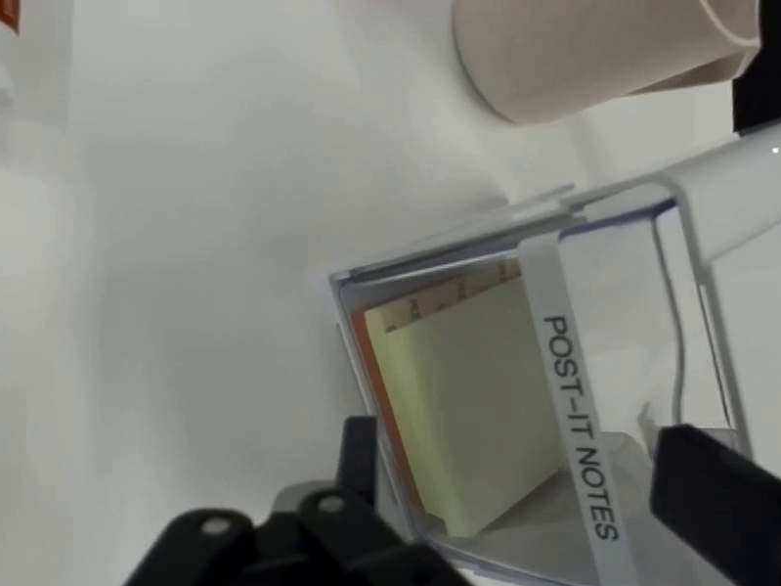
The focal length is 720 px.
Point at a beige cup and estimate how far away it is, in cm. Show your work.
Location: (557, 55)
Endpoints: (462, 61), (750, 61)
Size in pixels = 750 − 462 = 288 px
Real size ≈ 11.2 cm
Depth = focal length × real size ÷ size in pixels = 720 × 11.2 ÷ 288 = 28.0 cm
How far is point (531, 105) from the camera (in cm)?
30.7
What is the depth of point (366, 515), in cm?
11.9
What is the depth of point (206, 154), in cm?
23.1
